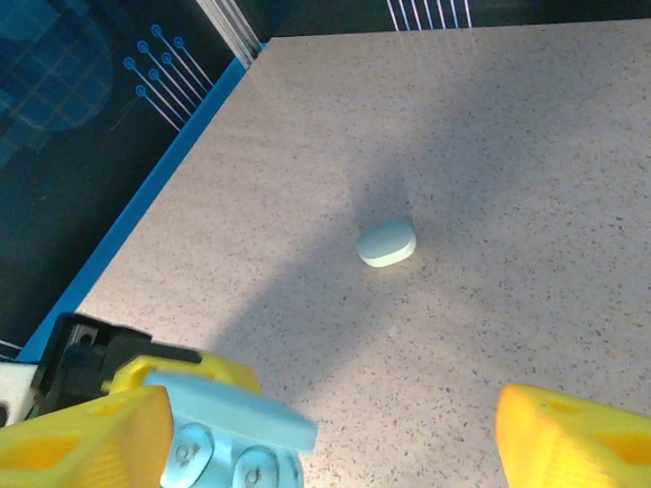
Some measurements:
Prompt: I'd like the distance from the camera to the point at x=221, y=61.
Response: 32.2 inches.

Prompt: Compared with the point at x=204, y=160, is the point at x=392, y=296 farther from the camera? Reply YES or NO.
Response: NO.

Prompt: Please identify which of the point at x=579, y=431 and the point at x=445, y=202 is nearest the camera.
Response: The point at x=579, y=431.

